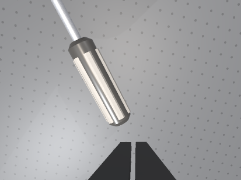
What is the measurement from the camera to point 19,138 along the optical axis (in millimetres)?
159

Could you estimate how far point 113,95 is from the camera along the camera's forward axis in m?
0.13

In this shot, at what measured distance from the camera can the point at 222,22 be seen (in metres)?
0.13

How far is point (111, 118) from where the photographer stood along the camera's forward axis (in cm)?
13.1

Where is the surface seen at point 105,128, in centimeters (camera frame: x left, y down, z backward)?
(1.2, 3.3, -15.2)

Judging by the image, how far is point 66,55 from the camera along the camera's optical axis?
143 mm

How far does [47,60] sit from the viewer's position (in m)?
0.14

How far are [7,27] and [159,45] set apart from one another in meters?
0.11

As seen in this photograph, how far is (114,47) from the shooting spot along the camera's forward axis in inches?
5.50

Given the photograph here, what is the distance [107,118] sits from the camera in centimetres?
13.2

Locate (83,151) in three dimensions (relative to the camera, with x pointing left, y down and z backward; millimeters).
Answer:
(31, 53, -158)

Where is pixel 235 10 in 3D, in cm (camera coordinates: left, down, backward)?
(-8.1, -5.6, -12.8)

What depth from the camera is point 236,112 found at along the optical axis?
141 mm
